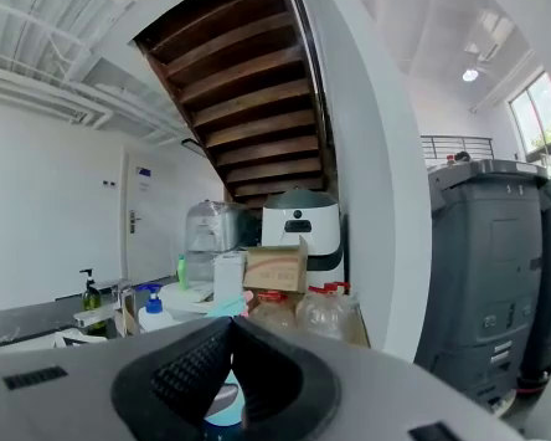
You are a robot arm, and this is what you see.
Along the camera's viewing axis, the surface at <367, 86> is 0.47m out.
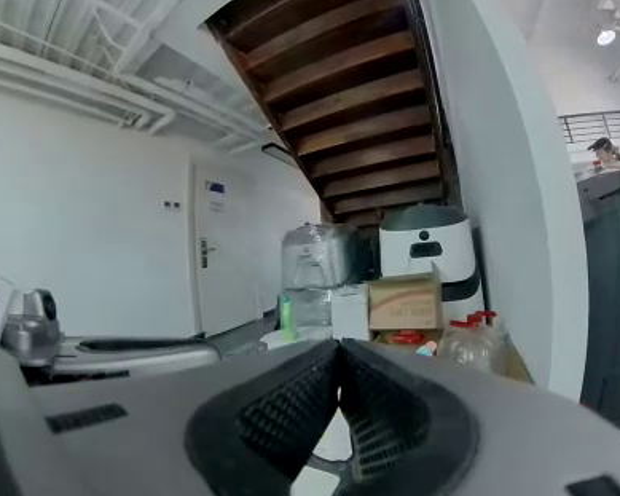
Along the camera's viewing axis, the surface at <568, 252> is 0.35m out.
